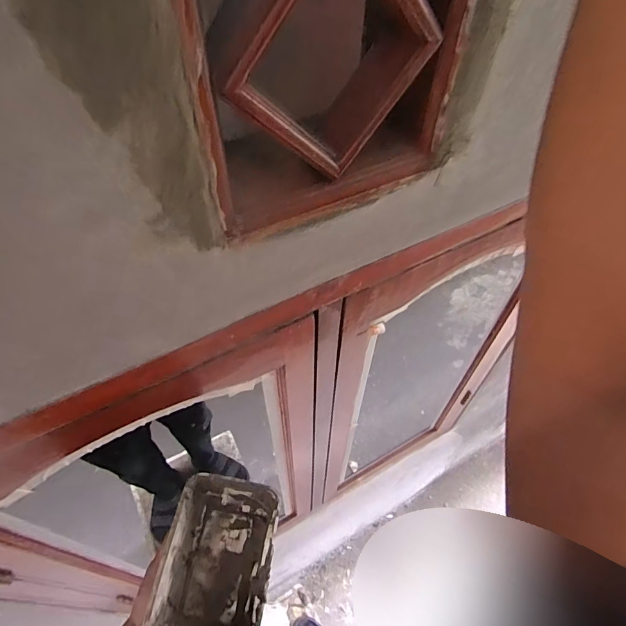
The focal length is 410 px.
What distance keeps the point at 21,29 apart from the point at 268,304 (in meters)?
0.30

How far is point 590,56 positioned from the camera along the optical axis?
0.524 feet

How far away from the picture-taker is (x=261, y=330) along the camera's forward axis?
1.585 feet

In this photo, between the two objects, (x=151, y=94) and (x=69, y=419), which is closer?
(x=151, y=94)

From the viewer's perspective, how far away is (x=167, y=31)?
22.8cm

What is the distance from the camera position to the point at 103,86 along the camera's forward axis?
22.8 cm

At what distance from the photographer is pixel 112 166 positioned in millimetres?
261

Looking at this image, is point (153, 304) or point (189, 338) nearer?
point (153, 304)

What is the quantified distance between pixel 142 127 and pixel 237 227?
11.8 cm

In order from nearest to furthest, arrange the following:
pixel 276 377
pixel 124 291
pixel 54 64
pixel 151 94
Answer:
pixel 54 64 < pixel 151 94 < pixel 124 291 < pixel 276 377

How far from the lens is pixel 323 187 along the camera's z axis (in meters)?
0.38

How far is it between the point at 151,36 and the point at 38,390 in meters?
0.30

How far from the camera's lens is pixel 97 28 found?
0.21 meters

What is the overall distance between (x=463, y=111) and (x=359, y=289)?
22.2 centimetres

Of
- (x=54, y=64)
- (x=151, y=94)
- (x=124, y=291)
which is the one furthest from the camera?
(x=124, y=291)

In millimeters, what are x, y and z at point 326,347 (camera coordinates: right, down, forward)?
(19, 50, 593)

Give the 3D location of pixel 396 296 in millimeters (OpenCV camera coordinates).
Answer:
(120, -23, 592)

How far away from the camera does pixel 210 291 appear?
38.8 cm

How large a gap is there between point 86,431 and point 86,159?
32.1 centimetres

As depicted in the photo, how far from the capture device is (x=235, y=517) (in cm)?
50.4

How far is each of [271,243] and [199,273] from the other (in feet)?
0.23

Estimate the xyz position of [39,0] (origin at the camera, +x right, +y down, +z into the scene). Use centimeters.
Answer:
(-12.6, -14.4, 19.2)

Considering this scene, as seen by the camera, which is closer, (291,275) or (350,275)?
(291,275)
